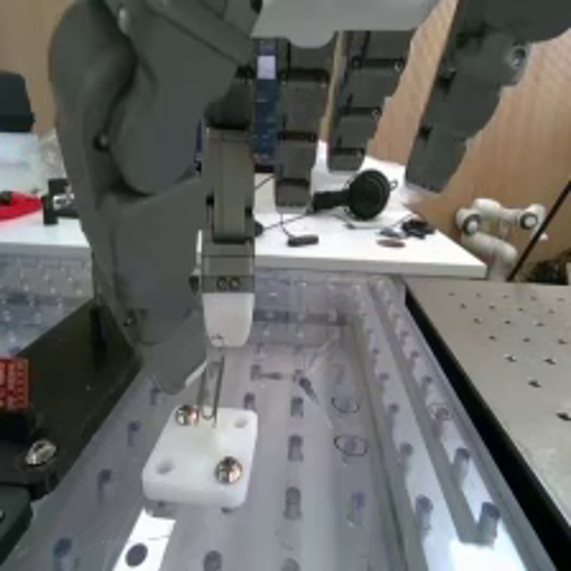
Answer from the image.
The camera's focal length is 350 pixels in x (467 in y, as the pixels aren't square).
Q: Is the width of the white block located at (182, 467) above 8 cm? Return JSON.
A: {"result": false}
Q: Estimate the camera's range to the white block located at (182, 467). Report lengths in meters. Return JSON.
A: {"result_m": 0.133}
